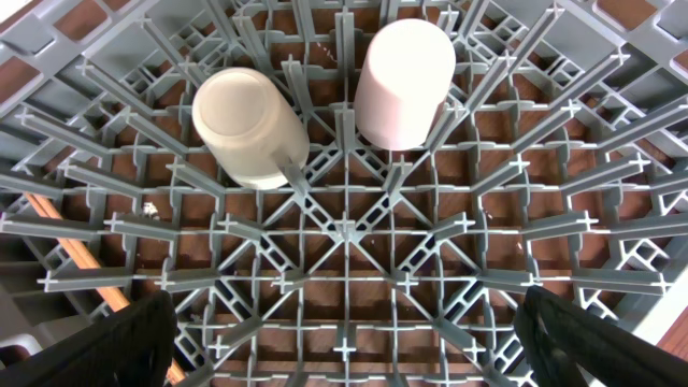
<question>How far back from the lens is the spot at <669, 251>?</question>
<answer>11.4 inches</answer>
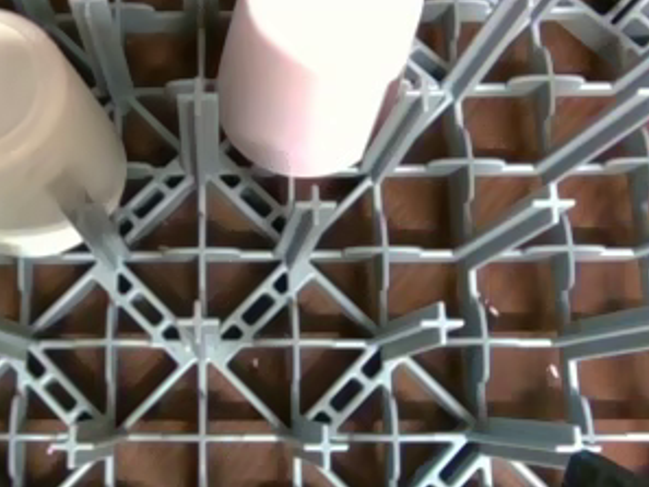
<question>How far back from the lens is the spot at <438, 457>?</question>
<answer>11.7 inches</answer>
